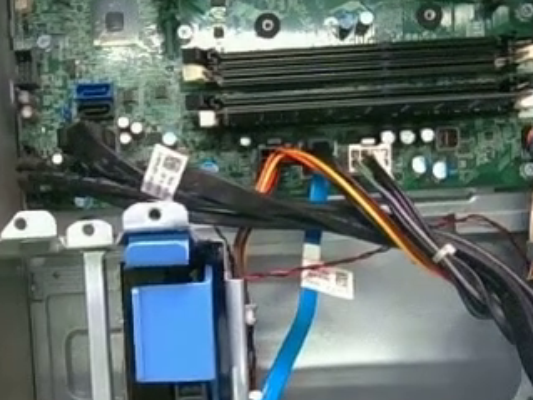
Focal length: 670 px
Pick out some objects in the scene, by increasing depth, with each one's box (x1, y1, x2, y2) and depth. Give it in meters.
- yellow cable: [269, 149, 441, 274], 0.260 m
- black RAM slot: [207, 85, 525, 129], 0.294 m
- black RAM slot: [216, 37, 526, 64], 0.299 m
- black RAM slot: [214, 59, 505, 90], 0.301 m
- black RAM slot: [209, 49, 508, 75], 0.304 m

